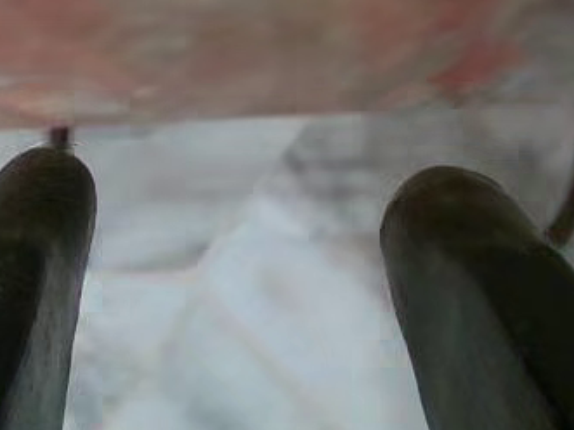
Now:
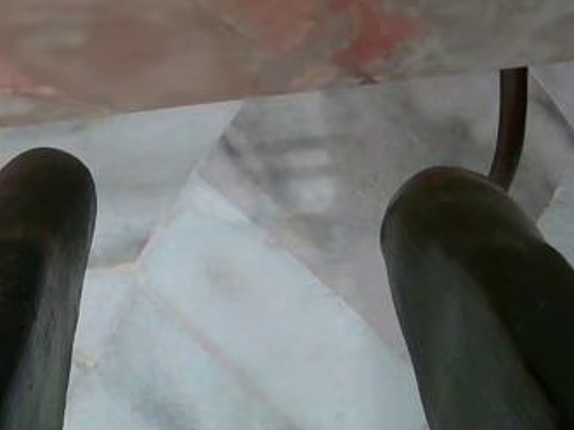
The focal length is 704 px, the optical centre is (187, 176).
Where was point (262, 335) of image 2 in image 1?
[318, 351]
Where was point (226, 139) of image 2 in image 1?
[291, 155]
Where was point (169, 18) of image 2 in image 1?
[279, 28]
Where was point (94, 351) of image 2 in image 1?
[148, 356]
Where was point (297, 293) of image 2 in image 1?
[355, 312]
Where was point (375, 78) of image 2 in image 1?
[466, 102]
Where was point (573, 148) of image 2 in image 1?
out of view
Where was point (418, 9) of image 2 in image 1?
[526, 36]
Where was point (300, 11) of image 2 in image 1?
[409, 30]
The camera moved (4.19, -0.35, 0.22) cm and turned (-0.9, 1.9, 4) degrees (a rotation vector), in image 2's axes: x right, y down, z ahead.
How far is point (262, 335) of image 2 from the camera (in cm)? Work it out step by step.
In image 1: (318, 351)
Lens distortion: small
With the camera's turn undone = (318, 351) rotated by (0.9, -1.9, -4) degrees = (305, 330)
Parallax in x = 305 − 262 = 43 px
Pixels from centre = 305 − 187 = 118 px
Depth = (focal length × move right − pixels from centre × move ahead) / parallax = (704 × 4.19 − 118 × 0.22) / 43 = (2949.76 − 25.96) / 43 = 2923.8 / 43 = 68.0 cm
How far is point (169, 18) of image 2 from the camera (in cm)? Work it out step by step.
In image 1: (279, 28)
Lens distortion: small
With the camera's turn undone = (279, 28) rotated by (0.9, -1.9, -4) degrees = (245, 12)
Parallax in x = 245 − 169 = 76 px
Pixels from centre = 245 − 187 = 58 px
Depth = (focal length × move right − pixels from centre × move ahead) / parallax = (704 × 4.19 − 58 × 0.22) / 76 = (2949.76 − 12.76) / 76 = 2937 / 76 = 38.6 cm
